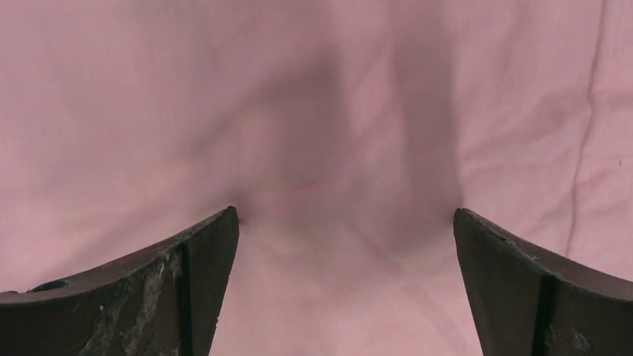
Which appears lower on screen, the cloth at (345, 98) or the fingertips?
the fingertips
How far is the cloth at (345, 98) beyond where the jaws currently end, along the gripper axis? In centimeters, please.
3
